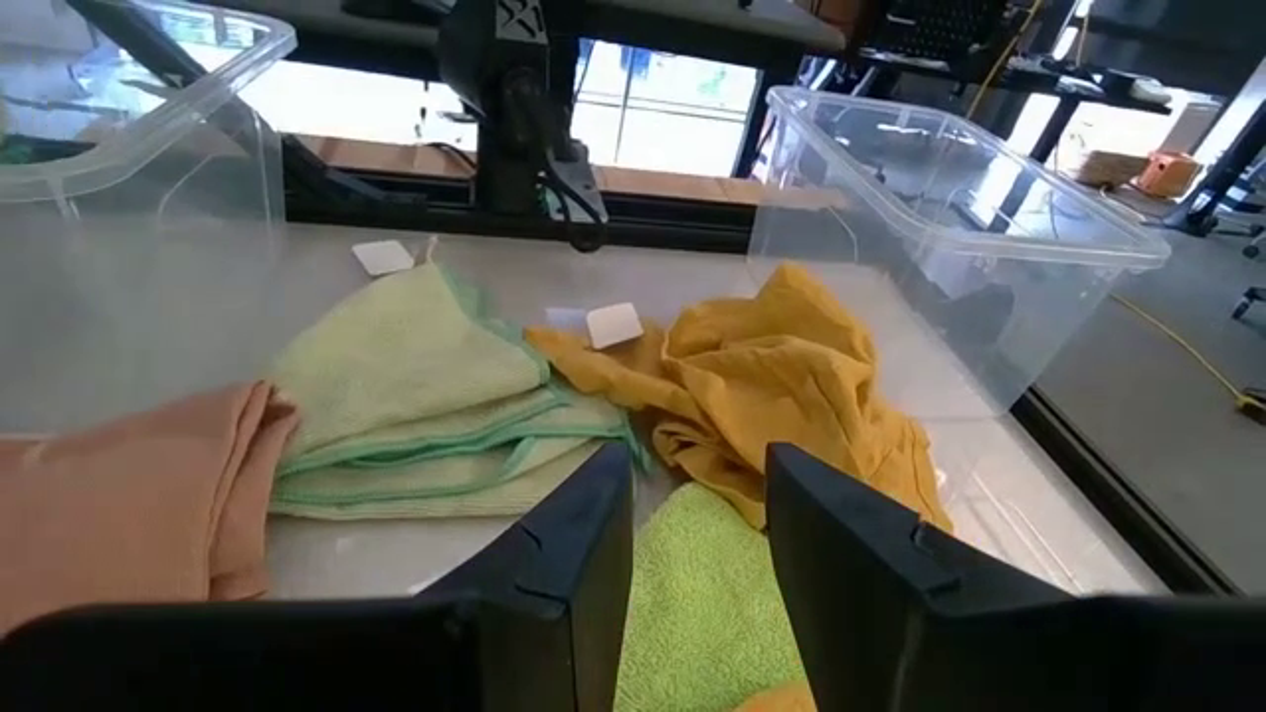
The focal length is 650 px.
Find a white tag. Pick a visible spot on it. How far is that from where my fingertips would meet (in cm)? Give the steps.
Where the fingertips would meet: pixel (708, 467), depth ≈ 10.9 cm
White tag: pixel (384, 258), depth ≈ 47.7 cm
Ahead = object depth − fingertip depth = 47.7 − 10.9 = 36.8 cm
Right of the fingertips ≈ -20.5 cm
Down from the fingertips ≈ -9.2 cm
Distance = √(ahead² + right² + down²) = √(36.8² + (-20.5)² + (-9.2)²) = 43.1 cm
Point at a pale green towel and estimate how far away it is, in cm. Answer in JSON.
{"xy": [709, 653], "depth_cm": 26.5}
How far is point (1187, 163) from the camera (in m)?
3.745
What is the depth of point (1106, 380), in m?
2.253
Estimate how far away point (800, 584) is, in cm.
8.8
